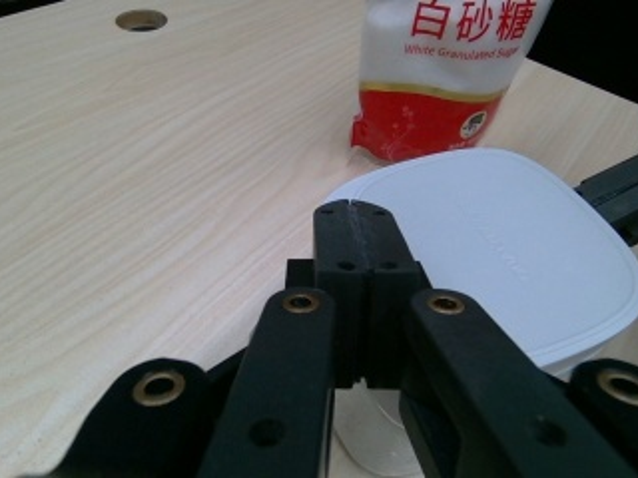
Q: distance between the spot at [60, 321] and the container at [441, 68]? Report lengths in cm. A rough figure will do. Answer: 25 cm
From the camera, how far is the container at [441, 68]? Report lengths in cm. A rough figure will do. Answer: 26 cm
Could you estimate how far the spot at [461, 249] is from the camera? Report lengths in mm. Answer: 115 mm
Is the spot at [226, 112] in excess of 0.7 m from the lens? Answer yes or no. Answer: no
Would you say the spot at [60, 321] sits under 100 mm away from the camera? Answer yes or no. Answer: no
